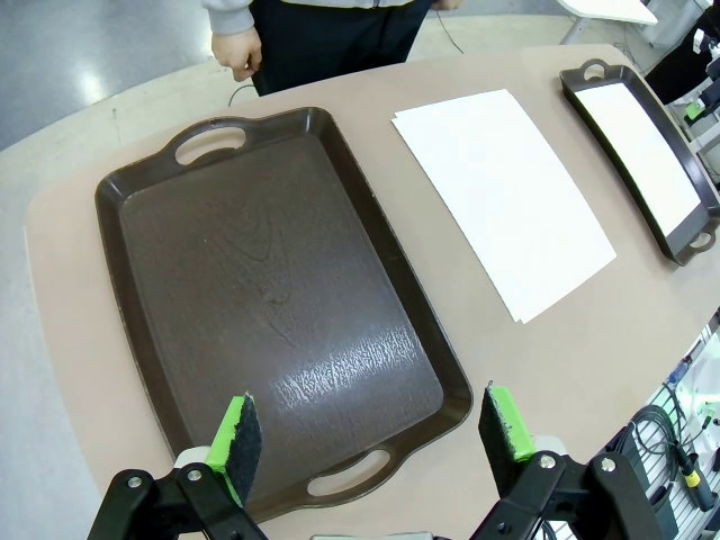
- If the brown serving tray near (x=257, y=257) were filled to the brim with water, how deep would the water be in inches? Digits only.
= 0.8
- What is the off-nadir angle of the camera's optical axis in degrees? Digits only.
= 21
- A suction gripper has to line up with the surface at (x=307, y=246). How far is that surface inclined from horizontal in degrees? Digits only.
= 0
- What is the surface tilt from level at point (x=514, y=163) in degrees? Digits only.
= 0
